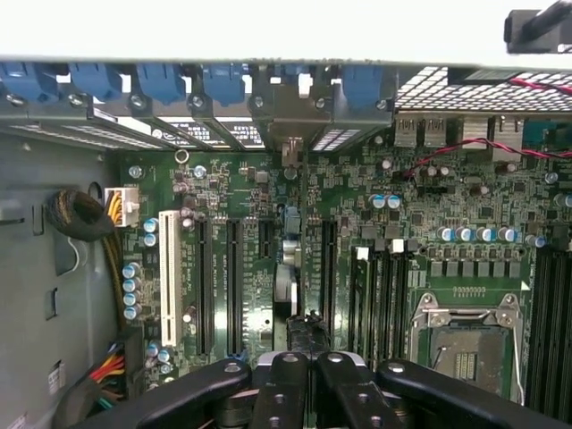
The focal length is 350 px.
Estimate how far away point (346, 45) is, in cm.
7.5
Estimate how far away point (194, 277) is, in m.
0.231
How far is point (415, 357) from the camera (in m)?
0.236
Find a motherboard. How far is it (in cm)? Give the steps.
Position in the image: (409, 255)
Opposite edges: (124, 257), (535, 272)
Size in pixels = √((535 - 124)² + (272 - 257)²) = 411 px
Real size ≈ 27.3 cm
Depth = focal length × real size / size in pixels = 350 × 27.3 / 411 = 23.2 cm
